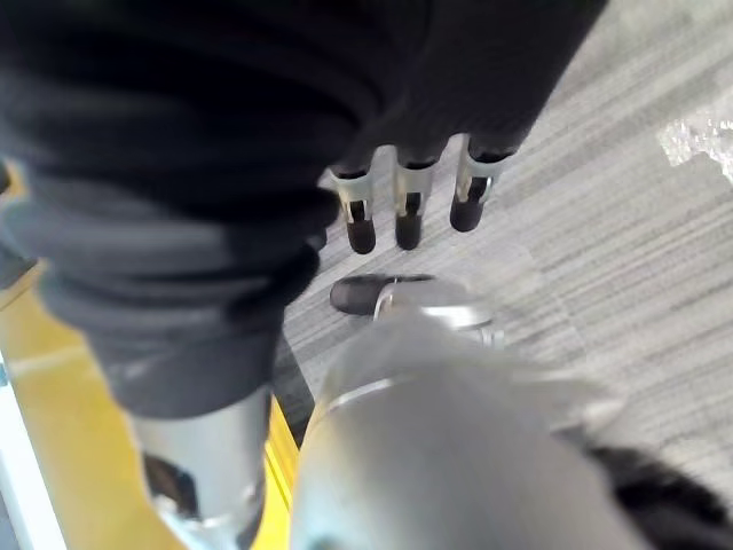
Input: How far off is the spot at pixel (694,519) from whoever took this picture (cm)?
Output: Approx. 9.3 cm
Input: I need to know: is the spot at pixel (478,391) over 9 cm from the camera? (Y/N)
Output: Y
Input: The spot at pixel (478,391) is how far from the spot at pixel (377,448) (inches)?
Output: Approx. 2.0 in
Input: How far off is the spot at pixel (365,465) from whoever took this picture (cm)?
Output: Approx. 12.8 cm
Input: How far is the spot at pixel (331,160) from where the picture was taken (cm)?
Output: Approx. 6.8 cm
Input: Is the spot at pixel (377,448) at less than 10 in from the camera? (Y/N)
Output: Y
